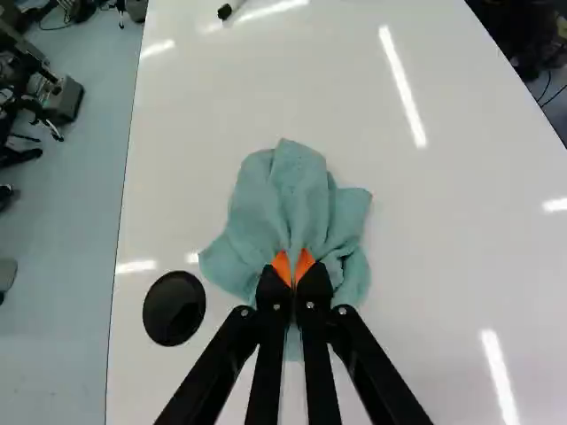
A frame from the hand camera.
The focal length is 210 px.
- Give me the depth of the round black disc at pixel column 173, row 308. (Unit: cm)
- About 24.1 centimeters from the camera.
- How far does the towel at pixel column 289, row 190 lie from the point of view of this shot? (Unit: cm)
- It's about 20.6 centimeters away.
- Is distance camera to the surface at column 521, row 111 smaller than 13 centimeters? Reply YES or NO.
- NO
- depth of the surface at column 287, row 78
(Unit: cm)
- Roughly 32.8 centimeters.
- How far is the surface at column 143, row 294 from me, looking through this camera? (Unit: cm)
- It's 25.4 centimeters away.
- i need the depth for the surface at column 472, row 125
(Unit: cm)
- Maybe 25.5 centimeters.
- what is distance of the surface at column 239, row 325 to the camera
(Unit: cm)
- Its depth is about 11.5 centimeters.
